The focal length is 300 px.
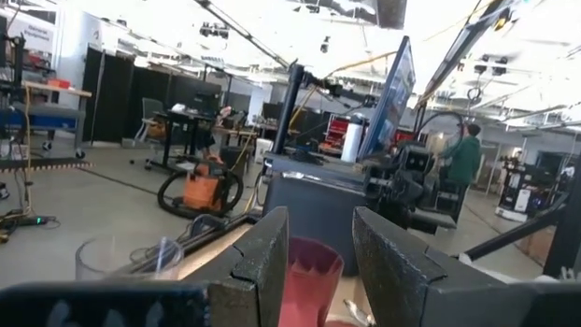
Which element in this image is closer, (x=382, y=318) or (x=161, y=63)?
(x=382, y=318)

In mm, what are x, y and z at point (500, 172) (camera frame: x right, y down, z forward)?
(4019, 171, 5703)

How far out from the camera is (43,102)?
400.5 centimetres

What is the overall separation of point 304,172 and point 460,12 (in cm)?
392.4

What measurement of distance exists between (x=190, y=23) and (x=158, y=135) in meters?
2.275

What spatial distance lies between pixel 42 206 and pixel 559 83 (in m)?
7.438

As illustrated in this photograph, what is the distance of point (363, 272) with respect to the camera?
9.3 centimetres

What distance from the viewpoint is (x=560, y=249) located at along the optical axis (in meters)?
0.633

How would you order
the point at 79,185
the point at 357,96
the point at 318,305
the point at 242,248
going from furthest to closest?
the point at 79,185, the point at 357,96, the point at 318,305, the point at 242,248

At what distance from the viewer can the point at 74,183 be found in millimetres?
3441

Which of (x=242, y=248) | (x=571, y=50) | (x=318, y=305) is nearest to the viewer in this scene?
(x=242, y=248)

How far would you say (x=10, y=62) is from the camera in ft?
8.488

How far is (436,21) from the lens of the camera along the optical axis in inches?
162.90

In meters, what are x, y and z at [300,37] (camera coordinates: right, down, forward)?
(0.173, -2.207, 5.328)

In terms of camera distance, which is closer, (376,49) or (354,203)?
(354,203)

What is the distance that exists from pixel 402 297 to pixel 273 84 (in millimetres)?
6066

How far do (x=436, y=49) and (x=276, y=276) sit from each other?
5.238 m

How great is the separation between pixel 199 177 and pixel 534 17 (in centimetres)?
486.9

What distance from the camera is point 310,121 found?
5.674 metres

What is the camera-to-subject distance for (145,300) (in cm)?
3.6

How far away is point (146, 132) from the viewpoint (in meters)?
4.851

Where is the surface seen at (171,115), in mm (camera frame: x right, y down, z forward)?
(-1773, -716, 4527)

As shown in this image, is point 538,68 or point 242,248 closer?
point 242,248
